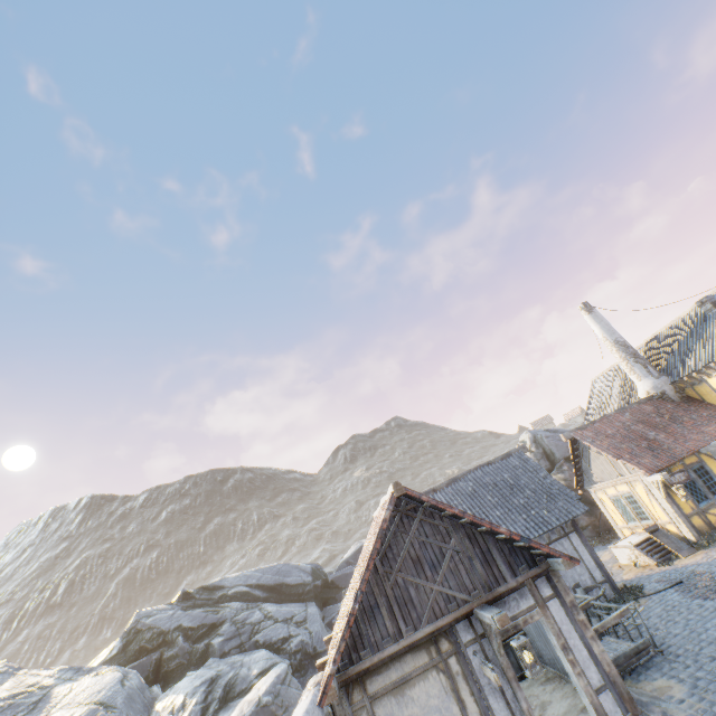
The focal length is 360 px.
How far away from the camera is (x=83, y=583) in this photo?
2970 inches

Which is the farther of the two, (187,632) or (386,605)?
(187,632)

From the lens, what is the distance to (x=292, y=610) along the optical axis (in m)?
22.1

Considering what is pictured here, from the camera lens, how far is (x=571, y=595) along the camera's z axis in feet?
27.7

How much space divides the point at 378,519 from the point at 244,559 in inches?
2989

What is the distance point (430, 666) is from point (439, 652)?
0.32 m

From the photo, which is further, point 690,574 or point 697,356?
point 697,356

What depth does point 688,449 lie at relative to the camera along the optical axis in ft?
50.8

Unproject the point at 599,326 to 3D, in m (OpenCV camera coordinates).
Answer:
(14.43, -1.91, 21.42)

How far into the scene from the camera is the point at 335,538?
67062 millimetres

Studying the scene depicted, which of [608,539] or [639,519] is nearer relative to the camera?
[639,519]

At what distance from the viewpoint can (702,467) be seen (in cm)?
1556

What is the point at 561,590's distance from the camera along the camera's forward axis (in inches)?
334

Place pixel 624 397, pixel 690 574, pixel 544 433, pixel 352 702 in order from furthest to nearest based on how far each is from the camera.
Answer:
1. pixel 544 433
2. pixel 624 397
3. pixel 690 574
4. pixel 352 702

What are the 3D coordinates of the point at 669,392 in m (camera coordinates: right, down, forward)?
(16.41, 1.80, 18.86)

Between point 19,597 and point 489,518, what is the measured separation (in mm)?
107242

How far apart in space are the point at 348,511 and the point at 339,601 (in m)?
57.1

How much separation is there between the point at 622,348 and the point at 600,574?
505 inches

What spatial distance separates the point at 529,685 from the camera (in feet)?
33.8

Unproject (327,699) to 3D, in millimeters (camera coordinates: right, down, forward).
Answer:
(-583, 6478, 6785)

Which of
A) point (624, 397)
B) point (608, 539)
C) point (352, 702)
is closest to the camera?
point (352, 702)

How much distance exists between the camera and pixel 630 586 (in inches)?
505

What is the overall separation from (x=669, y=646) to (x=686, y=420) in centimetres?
1230
